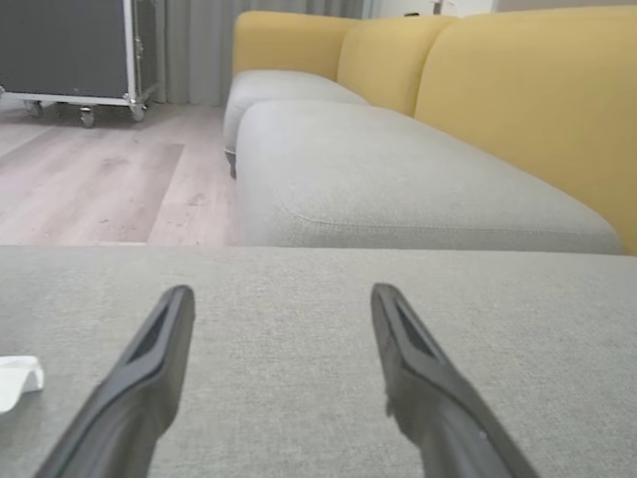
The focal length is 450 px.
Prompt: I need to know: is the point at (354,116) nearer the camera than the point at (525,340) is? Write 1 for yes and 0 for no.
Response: 0

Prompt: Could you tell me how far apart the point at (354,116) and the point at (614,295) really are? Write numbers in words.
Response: Nine hundred seventy-seven millimetres.

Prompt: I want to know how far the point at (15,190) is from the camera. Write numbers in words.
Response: One thousand four hundred ninety millimetres.

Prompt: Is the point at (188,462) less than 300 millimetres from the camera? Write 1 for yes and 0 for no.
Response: 1

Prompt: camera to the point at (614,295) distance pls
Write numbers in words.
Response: Four hundred three millimetres.

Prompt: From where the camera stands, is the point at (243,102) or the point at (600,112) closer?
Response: The point at (600,112).

